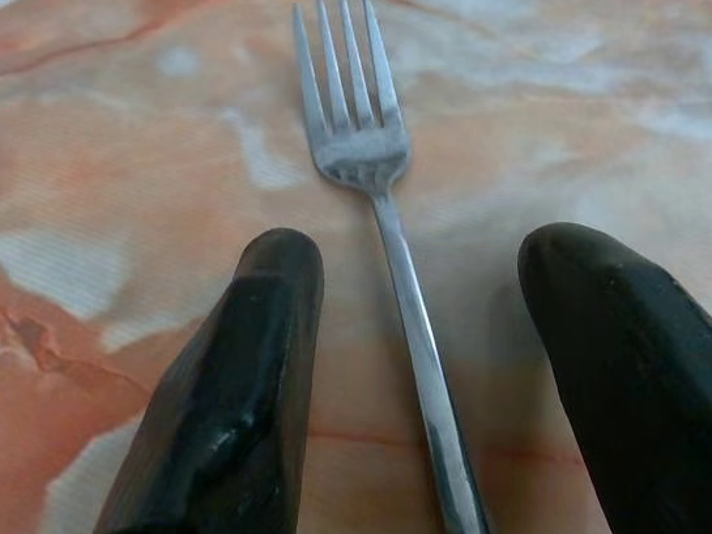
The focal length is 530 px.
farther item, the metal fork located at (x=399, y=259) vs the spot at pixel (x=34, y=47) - The spot at pixel (x=34, y=47).
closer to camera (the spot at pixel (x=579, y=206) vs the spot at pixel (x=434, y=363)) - The spot at pixel (x=434, y=363).
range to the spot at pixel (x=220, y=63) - 0.145 m.
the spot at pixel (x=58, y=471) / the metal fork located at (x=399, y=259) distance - 0.073 m.
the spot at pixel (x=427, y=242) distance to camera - 0.113 m.
